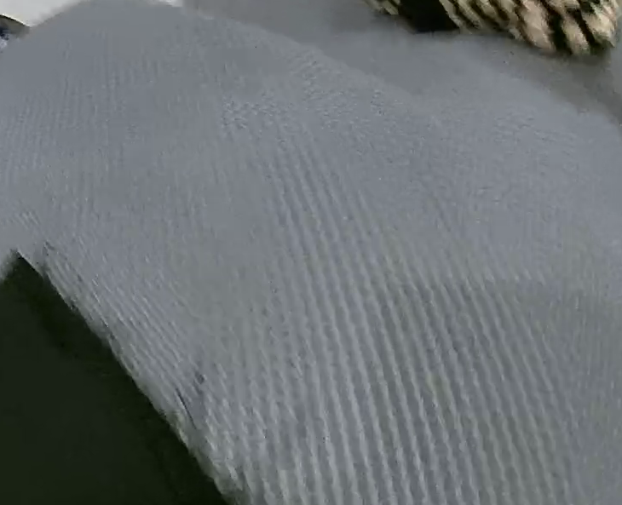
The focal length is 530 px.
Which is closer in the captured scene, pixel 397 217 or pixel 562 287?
pixel 562 287

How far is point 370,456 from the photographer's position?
15.3cm

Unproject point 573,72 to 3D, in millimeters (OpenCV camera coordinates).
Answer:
(214, -155, 367)

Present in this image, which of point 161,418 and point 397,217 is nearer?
point 161,418

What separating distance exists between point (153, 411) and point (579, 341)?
0.155 metres

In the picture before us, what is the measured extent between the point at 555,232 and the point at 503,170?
0.040 m

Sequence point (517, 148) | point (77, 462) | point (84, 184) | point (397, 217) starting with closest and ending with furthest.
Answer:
point (77, 462)
point (397, 217)
point (84, 184)
point (517, 148)

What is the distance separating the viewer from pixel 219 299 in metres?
0.196

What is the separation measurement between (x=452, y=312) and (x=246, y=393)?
78 mm

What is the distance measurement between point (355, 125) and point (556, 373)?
14.6cm

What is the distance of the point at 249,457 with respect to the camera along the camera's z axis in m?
0.156

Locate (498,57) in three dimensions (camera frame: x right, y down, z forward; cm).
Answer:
(16.0, -16.9, 39.9)

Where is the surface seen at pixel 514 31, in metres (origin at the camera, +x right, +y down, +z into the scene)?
(0.176, -0.193, 0.392)

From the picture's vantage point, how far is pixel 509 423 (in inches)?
6.13

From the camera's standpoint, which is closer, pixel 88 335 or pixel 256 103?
pixel 88 335

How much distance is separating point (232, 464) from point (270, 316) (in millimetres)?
56

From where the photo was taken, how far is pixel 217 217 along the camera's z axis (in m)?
0.223

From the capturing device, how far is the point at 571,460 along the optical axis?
14.5 centimetres

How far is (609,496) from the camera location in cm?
13.6

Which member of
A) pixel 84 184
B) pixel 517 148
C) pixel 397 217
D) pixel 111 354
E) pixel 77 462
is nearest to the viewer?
pixel 77 462

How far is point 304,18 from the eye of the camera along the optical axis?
0.499 meters

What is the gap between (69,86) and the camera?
0.332 metres

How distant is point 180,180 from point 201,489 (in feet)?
0.480
